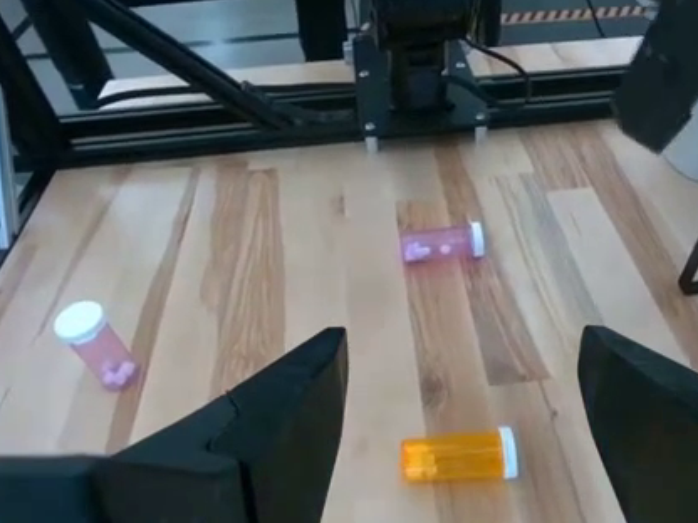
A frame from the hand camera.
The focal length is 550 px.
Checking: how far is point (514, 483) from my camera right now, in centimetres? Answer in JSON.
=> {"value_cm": 29.1}
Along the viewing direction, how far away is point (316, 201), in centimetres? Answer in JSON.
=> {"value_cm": 48.0}
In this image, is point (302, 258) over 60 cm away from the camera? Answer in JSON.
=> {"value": false}
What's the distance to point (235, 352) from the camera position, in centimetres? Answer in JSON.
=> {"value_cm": 37.8}
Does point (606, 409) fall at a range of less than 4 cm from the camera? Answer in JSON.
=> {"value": false}
